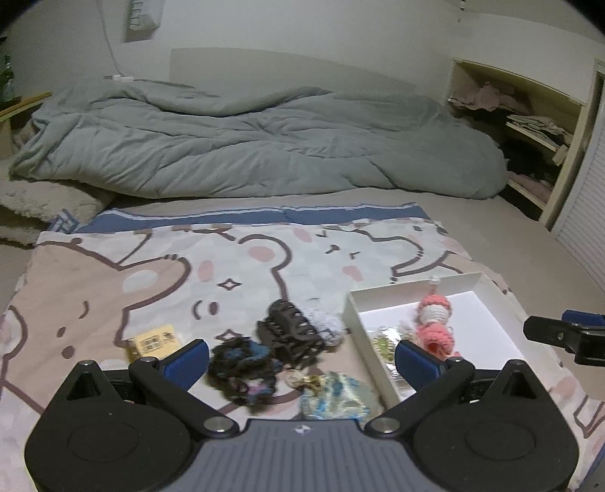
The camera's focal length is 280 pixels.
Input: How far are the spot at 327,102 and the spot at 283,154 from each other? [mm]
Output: Approx. 409 millimeters
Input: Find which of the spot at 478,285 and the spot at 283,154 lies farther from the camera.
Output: The spot at 283,154
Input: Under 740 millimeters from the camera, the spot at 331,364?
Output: Yes
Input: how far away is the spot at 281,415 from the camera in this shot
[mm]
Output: Approx. 292 millimeters
